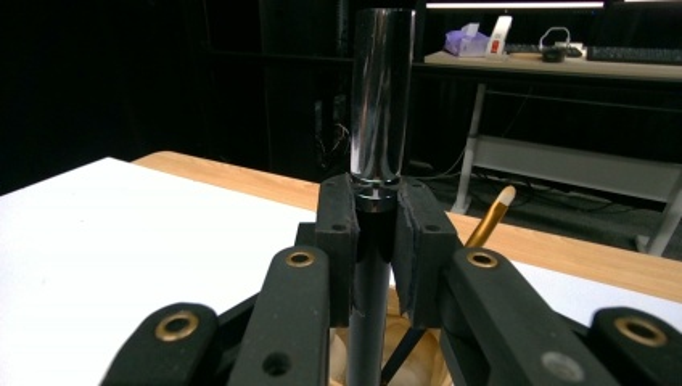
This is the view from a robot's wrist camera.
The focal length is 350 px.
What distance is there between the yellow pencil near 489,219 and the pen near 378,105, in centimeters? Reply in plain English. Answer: Measured point to point, the yellow pencil near 489,219 and the pen near 378,105 are 10.5cm apart.
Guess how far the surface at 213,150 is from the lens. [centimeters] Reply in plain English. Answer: In camera coordinates, the surface at 213,150 has a depth of 155.5cm.
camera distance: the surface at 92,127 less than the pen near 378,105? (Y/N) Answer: N
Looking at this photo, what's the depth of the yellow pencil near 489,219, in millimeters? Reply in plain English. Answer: The depth of the yellow pencil near 489,219 is 163mm.
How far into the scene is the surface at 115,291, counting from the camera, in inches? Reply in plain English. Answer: The surface at 115,291 appears at a camera distance of 11.9in.
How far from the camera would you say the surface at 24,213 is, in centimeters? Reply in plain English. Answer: The depth of the surface at 24,213 is 42.0cm.
